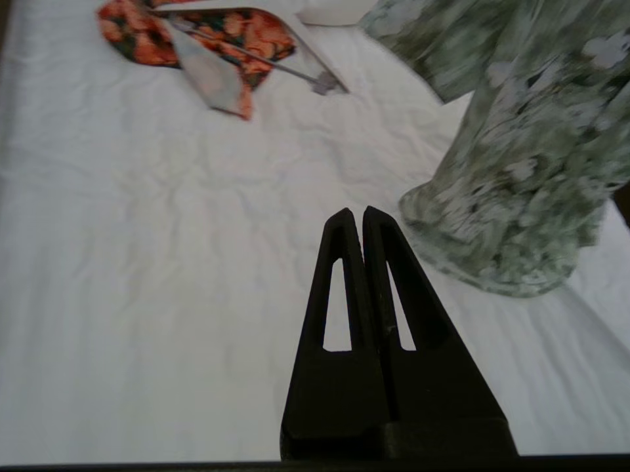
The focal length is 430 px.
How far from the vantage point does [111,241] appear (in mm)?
663

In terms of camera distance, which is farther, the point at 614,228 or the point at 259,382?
the point at 614,228

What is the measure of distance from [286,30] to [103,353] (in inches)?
29.58

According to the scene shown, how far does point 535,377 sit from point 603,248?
0.317 m

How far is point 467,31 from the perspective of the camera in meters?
0.473

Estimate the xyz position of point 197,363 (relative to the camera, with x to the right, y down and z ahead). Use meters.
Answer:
(-0.165, 0.178, 0.588)

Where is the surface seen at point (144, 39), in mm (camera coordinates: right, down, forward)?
(-339, -389, 841)

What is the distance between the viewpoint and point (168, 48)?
2.844ft

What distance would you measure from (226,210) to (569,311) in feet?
1.990

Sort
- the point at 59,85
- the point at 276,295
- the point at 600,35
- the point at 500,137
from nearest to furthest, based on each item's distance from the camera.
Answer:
the point at 600,35
the point at 500,137
the point at 276,295
the point at 59,85

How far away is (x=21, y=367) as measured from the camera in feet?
1.808

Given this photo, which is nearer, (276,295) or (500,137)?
(500,137)

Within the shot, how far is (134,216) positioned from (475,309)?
1.891 ft

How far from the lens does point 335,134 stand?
84.9 centimetres

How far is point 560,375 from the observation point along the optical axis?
648mm

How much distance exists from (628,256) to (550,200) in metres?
0.362

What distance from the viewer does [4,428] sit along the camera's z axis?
20.18 inches

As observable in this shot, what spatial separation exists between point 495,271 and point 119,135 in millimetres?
703

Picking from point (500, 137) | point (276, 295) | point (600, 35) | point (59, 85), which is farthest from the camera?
point (59, 85)

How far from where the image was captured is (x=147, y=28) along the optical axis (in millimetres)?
851

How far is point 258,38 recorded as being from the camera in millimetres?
924

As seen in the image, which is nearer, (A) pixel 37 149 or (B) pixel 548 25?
(B) pixel 548 25

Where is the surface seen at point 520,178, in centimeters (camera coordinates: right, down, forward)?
(27.2, -7.6, 55.9)
